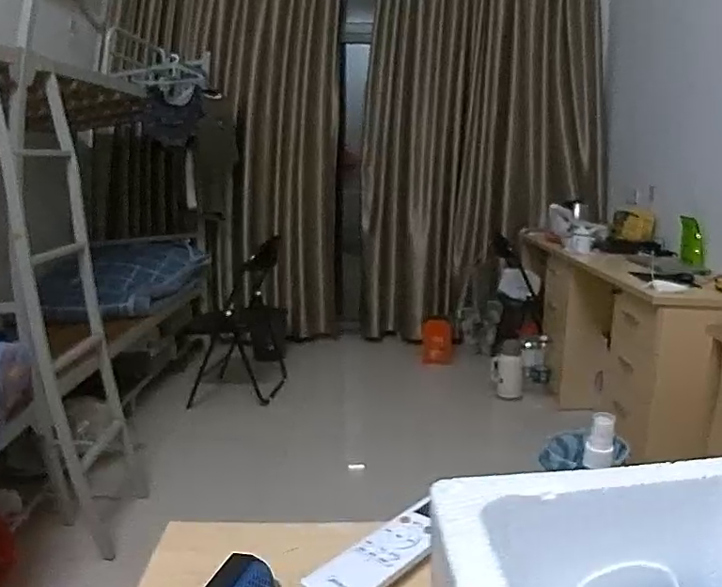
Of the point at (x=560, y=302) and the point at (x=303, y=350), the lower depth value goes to the point at (x=560, y=302).
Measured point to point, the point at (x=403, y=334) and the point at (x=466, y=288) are 0.50 m apart.
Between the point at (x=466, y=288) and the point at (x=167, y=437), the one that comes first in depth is the point at (x=167, y=437).
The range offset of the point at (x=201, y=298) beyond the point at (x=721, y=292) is 1.98 m.
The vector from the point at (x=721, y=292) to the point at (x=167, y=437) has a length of 2.22 m.
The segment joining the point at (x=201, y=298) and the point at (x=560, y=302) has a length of 2.20 m.
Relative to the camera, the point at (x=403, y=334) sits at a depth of 3.62 m.
